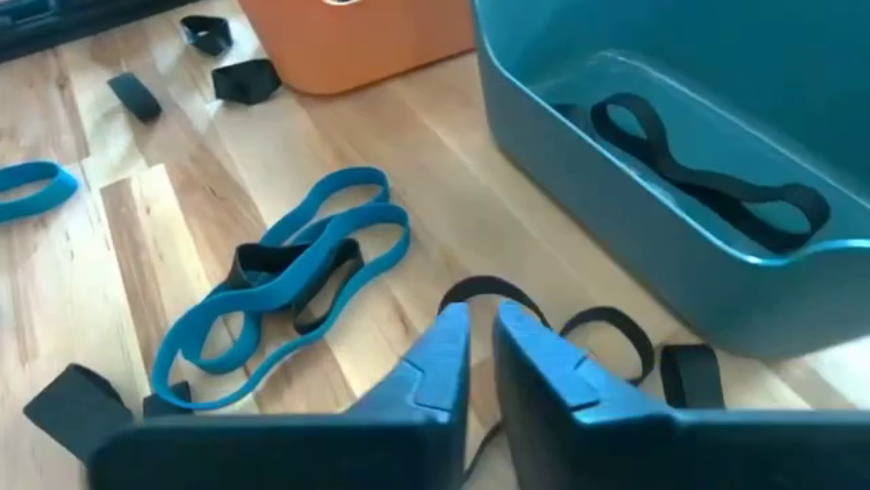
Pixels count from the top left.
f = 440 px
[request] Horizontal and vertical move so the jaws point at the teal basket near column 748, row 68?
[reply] 0.193 metres right; 0.064 metres up.
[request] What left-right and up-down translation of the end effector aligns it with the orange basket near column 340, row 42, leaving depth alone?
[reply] 0.082 metres left; 0.081 metres up.
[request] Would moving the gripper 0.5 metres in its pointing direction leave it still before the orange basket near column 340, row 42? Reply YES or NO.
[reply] NO.
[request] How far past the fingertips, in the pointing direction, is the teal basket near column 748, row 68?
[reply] Roughly 0.219 metres.
